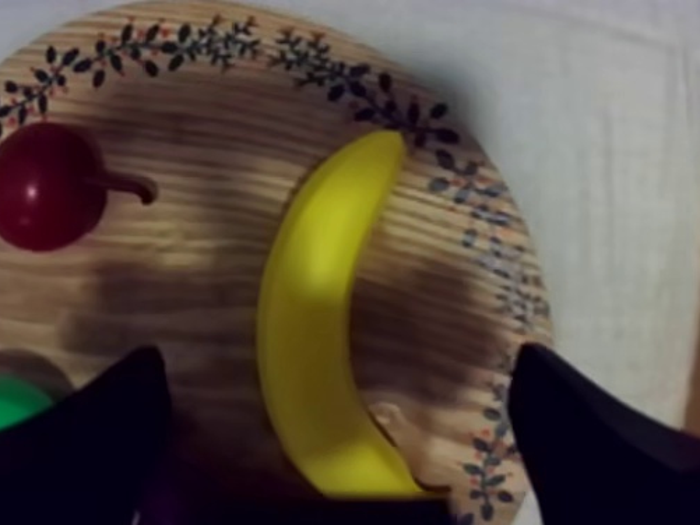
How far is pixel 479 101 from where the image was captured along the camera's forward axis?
0.21m

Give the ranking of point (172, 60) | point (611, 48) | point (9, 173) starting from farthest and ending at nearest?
point (611, 48) > point (172, 60) > point (9, 173)

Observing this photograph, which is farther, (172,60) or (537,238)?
(537,238)

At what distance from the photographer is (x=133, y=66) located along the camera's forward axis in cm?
18.8

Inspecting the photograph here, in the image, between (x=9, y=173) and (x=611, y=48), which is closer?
(x=9, y=173)

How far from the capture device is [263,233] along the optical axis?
200 millimetres

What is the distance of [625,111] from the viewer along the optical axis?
8.28 inches

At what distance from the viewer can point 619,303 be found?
0.21m

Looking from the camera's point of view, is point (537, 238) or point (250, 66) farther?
point (537, 238)

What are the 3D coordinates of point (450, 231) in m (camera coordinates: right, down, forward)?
(0.037, -0.012, 0.198)

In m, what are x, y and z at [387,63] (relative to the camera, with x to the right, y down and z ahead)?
(0.014, -0.073, 0.190)

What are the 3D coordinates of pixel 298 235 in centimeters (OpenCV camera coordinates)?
(-1.6, -0.8, 16.9)

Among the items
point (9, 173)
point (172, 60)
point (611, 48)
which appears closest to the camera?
point (9, 173)

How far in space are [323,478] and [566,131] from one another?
0.17 meters

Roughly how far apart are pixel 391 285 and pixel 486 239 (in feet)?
0.13

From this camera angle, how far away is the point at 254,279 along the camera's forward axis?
0.20 metres

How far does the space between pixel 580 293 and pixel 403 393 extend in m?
0.09

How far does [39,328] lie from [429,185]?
0.551ft

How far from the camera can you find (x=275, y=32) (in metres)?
0.19

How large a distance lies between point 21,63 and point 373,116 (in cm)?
14.7

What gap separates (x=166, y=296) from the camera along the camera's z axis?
0.20 meters

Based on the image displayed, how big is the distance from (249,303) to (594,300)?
142 millimetres

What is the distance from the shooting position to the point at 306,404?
176 millimetres
